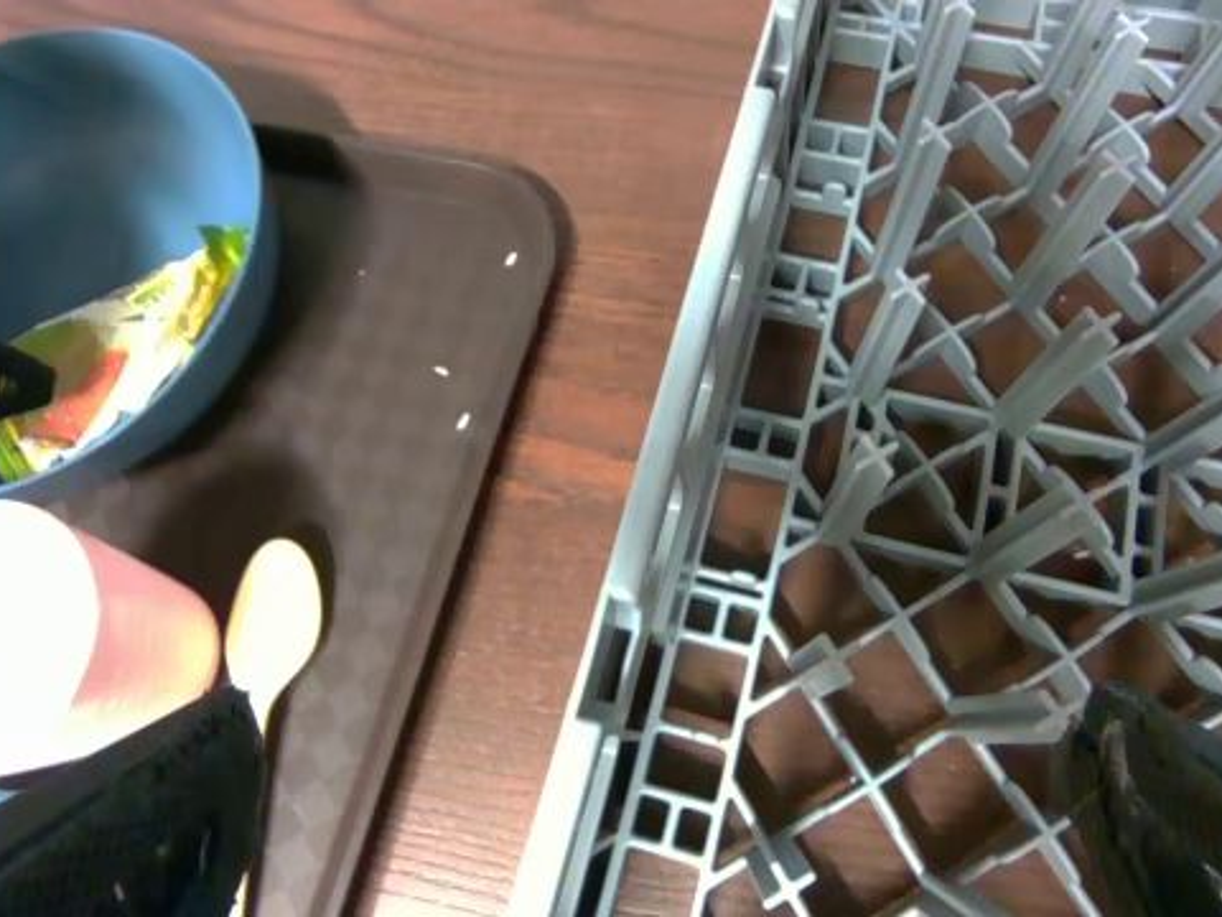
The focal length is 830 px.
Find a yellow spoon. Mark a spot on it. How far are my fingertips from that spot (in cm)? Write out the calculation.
Where the fingertips would meet: at (649, 758), depth: about 9.5 cm
Yellow spoon: at (271, 638), depth: about 29.2 cm
Forward = object depth - fingertip depth = 29.2 - 9.5 = 19.7 cm
Right of the fingertips: about -13.5 cm
Down from the fingertips: about 3.0 cm
Distance = sqrt(forward^2 + right^2 + down^2) = sqrt(19.7^2 + (-13.5)^2 + 3.0^2) = 24.1 cm
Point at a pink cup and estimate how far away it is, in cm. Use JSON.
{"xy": [29, 645], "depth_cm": 22.0}
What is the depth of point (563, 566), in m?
0.307
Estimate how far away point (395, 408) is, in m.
0.329
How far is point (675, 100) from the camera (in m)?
0.375
